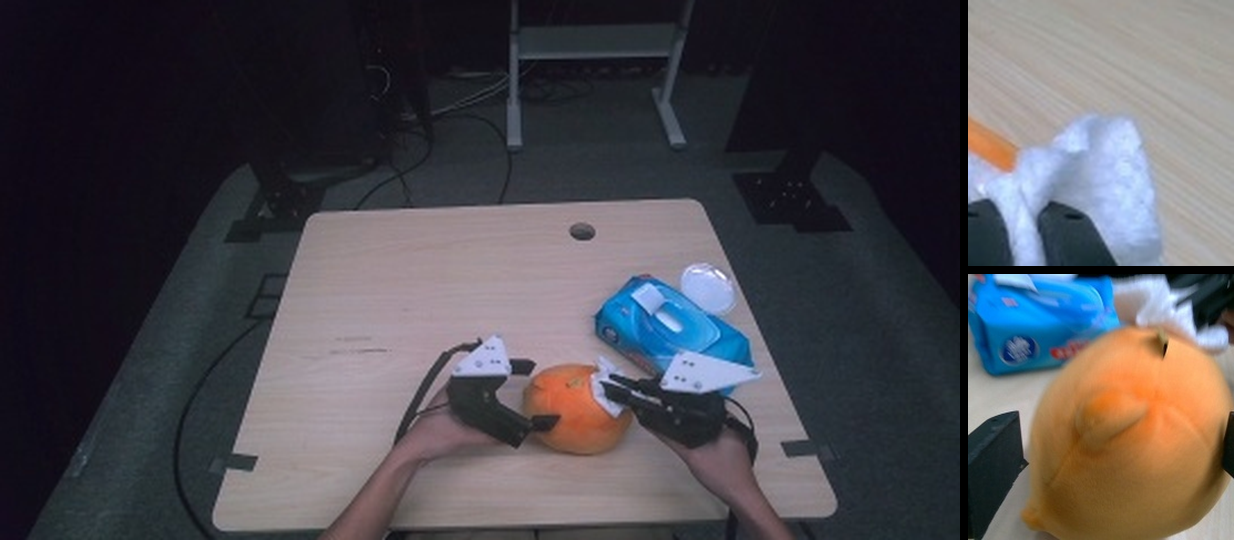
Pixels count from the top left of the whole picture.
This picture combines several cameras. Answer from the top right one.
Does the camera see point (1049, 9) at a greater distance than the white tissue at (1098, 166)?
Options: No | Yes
Yes
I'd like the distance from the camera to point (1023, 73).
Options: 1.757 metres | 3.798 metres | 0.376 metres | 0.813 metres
0.376 metres
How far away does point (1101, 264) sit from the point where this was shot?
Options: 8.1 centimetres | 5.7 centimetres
8.1 centimetres
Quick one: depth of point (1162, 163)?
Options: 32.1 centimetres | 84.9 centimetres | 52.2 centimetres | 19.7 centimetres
32.1 centimetres
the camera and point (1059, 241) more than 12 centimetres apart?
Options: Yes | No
No
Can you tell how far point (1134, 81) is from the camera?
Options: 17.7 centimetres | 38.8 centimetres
38.8 centimetres
